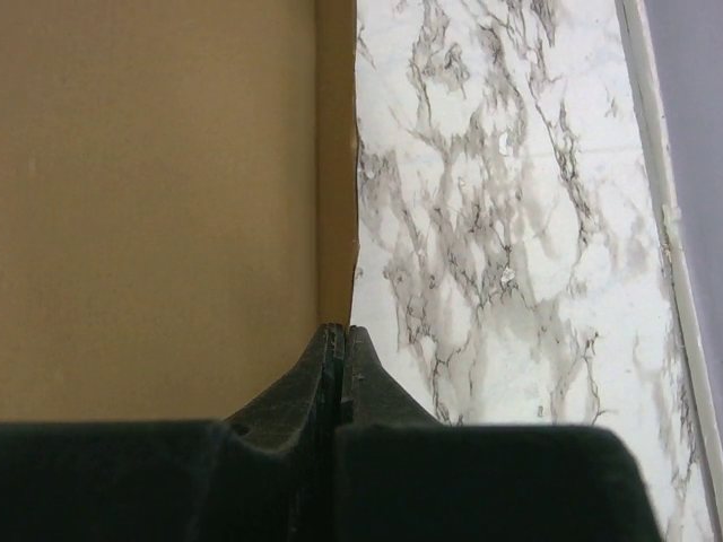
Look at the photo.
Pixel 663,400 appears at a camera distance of 35.6 centimeters.
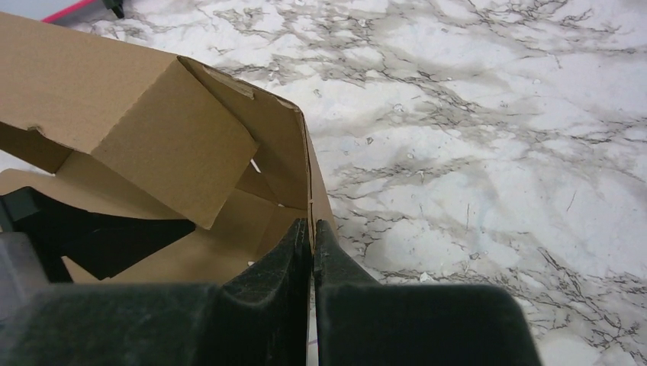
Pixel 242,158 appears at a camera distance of 18.1 centimeters.
